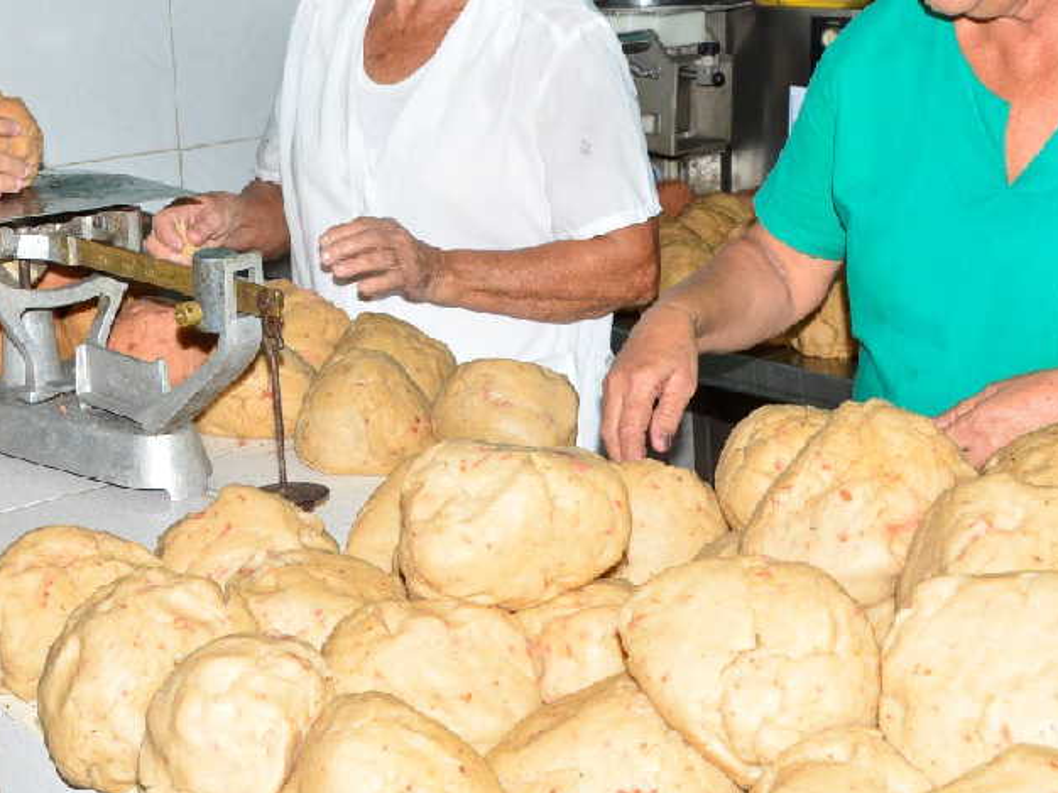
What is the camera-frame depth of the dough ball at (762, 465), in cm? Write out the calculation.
Edges: (822, 408), (729, 528)
True size across the line of sight ≈ 18.9 cm
Apparent size = √((822 − 729)² + (528 − 408)²) = 152 px
Focal length ≈ 1410 px
Distance from the camera = focal length × true size ÷ apparent size = 1410 × 18.9 ÷ 152 = 175.3 cm
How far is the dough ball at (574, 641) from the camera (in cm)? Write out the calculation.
Edges: (523, 633), (633, 590)
True size across the line of sight ≈ 13.0 cm
Apparent size = √((633 − 523)² + (633 − 590)²) = 118 px
Distance from the camera = focal length × true size ÷ apparent size = 1410 × 13.0 ÷ 118 = 155.3 cm
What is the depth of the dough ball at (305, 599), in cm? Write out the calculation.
Edges: (229, 592), (405, 592)
True size across the line of sight ≈ 20.7 cm
Apparent size = 405 − 229 = 176 px
Distance from the camera = focal length × true size ÷ apparent size = 1410 × 20.7 ÷ 176 = 165.8 cm
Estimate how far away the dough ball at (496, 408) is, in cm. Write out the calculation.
Edges: (434, 401), (578, 413)
True size across the line of sight ≈ 24.0 cm
Apparent size = √((578 − 434)² + (413 − 401)²) = 144 px
Distance from the camera = focal length × true size ÷ apparent size = 1410 × 24.0 ÷ 144 = 235.0 cm
